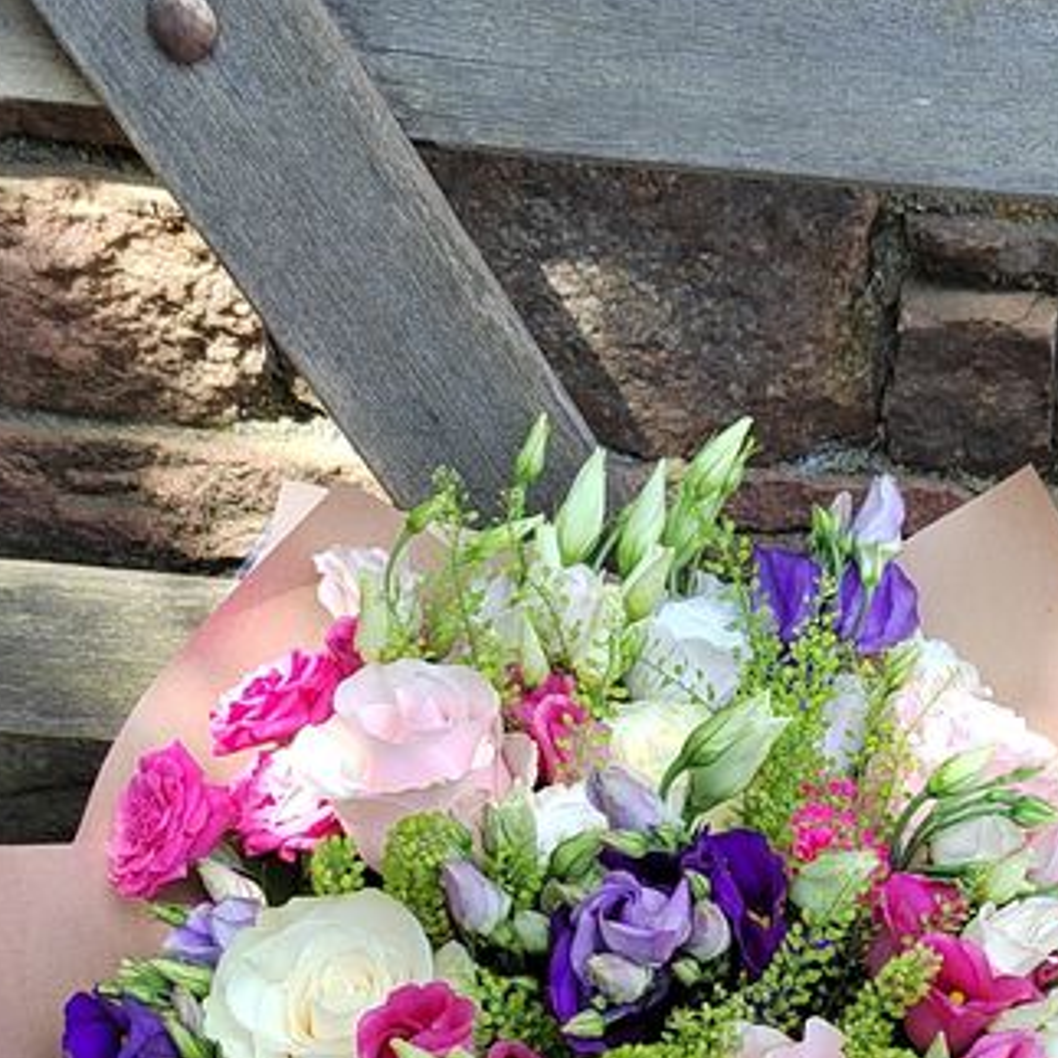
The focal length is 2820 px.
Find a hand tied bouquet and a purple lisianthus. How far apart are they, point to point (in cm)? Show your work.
Hand tied bouquet: at (663, 1003), depth ~ 81.3 cm
Purple lisianthus: at (617, 954), depth ~ 79.1 cm
Difference in the image plane ~ 2.0 cm
Depth difference = 81.3 - 79.1 = 2.2 cm
Distance = sqrt(difference in the image plane**2 + depth difference**2) = sqrt(2.0**2 + 2.2**2) = 3.0 cm
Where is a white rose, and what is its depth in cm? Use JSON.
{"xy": [312, 994], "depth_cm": 80.2}
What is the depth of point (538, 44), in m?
0.93
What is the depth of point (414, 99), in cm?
94.6
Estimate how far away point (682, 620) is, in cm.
89.9
